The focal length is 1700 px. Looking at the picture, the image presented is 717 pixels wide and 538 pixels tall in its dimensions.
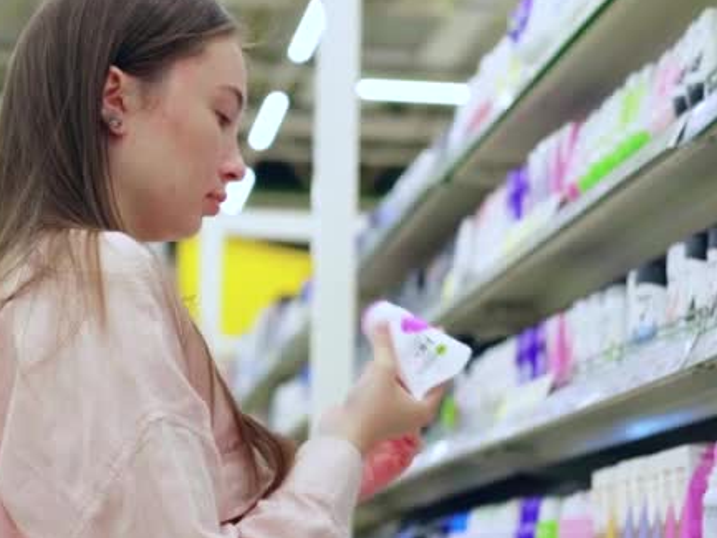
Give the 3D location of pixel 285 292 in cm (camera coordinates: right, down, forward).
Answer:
(-42, 13, 975)

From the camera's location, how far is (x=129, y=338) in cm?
155

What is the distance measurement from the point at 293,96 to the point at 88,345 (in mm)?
13684

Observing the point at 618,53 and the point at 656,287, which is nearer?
the point at 656,287

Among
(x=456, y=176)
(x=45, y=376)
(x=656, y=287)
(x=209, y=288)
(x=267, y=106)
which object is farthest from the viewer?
(x=267, y=106)

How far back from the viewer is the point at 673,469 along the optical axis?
272cm

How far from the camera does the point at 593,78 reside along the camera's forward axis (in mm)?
3948

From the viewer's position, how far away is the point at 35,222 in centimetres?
169

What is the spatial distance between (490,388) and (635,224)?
626mm

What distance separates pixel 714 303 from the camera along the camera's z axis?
268 cm

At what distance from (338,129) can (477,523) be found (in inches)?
65.8

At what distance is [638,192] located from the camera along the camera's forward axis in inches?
131

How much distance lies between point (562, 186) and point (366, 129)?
38.7ft

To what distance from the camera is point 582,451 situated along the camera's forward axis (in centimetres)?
411

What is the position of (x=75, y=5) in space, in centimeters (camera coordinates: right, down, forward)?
(-30, -28, 178)

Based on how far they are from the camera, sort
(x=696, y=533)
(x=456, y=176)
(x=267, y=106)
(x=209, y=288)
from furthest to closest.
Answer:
(x=267, y=106) > (x=209, y=288) > (x=456, y=176) > (x=696, y=533)

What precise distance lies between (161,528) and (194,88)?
506 millimetres

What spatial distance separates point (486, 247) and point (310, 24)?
21.3ft

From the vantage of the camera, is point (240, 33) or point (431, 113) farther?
point (431, 113)

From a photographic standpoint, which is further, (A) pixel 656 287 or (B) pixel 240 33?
(A) pixel 656 287

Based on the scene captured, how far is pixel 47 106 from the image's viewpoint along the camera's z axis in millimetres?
1752

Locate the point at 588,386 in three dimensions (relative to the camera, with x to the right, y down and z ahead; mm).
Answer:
(431, 220, 3201)

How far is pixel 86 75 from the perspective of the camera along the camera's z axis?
1747mm
